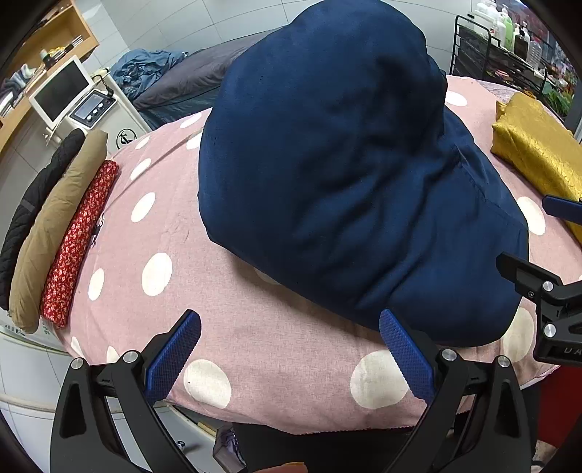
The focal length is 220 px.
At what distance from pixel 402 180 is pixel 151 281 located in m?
0.331

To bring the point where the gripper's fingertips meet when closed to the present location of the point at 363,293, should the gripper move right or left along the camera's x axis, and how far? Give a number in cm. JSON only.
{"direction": "right", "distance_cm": 5.1}

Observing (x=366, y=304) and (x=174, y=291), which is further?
(x=174, y=291)

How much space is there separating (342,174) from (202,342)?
0.748 ft

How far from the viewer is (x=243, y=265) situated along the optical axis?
0.847ft

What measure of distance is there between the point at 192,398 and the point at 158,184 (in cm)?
37.9

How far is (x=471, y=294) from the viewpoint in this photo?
12.5 cm

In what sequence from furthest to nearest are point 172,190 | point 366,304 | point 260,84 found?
point 172,190 → point 366,304 → point 260,84

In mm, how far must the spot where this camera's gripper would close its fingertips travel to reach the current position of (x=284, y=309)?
101

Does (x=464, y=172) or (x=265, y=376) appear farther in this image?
(x=265, y=376)

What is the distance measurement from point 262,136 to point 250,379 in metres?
0.220

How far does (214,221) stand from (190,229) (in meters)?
0.160

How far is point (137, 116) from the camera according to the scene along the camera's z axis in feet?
2.594

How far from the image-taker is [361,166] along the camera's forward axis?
12.7 cm

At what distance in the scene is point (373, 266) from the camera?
0.141m

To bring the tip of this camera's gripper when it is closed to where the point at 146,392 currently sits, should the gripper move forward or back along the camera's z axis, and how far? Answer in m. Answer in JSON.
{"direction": "back", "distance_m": 0.080}

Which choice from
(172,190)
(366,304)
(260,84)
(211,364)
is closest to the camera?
(260,84)

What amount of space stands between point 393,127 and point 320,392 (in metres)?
0.232

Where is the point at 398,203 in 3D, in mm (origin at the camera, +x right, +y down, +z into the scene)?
(73, -27, 137)

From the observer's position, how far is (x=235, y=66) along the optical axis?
0.385 ft

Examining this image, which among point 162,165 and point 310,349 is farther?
point 162,165

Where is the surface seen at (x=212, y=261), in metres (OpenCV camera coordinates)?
(-0.099, 0.022, 0.270)

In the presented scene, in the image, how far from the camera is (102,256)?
339 millimetres

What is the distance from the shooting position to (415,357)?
68 millimetres

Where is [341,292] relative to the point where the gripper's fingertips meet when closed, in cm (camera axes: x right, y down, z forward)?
(3.5, -0.1, 1.9)

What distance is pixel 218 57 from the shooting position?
0.795 m

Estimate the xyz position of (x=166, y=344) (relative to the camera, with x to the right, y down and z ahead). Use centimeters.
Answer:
(-5.1, 4.1, 7.4)
